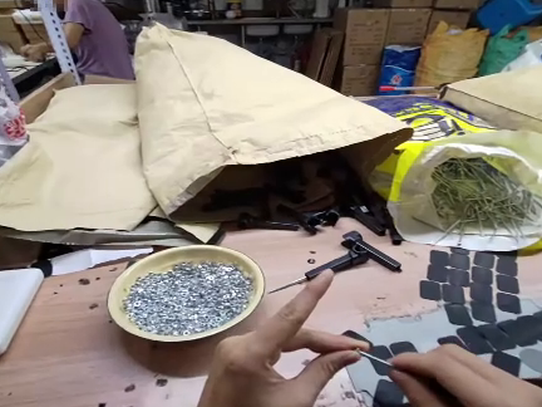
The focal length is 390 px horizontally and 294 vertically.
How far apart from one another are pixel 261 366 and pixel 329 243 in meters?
0.395

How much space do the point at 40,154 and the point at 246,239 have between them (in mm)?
391

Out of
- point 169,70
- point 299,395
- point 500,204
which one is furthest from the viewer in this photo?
point 169,70

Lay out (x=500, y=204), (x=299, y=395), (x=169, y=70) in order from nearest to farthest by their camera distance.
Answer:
1. (x=299, y=395)
2. (x=500, y=204)
3. (x=169, y=70)

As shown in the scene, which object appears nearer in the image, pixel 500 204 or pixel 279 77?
pixel 500 204

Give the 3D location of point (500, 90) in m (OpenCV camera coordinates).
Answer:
(0.527, -0.346, 0.877)

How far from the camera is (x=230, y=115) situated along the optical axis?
810 mm

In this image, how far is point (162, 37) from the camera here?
877 millimetres

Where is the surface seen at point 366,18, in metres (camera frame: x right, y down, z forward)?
(0.605, -1.550, 2.377)

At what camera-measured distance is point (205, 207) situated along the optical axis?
0.679 m

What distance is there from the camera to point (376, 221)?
2.186 ft

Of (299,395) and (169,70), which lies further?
(169,70)

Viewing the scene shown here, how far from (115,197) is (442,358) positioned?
1.827 ft

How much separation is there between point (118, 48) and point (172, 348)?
77.88 inches

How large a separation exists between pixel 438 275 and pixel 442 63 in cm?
240.1

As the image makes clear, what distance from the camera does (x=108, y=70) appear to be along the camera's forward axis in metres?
1.896

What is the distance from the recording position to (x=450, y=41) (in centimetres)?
233.8

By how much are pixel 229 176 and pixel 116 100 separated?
365mm

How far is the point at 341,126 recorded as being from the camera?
2.089 feet

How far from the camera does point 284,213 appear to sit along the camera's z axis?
0.691 metres

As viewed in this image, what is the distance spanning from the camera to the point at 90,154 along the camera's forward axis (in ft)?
2.381

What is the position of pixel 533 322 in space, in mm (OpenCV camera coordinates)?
(311, 185, 477)

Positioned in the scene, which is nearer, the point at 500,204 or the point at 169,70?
the point at 500,204
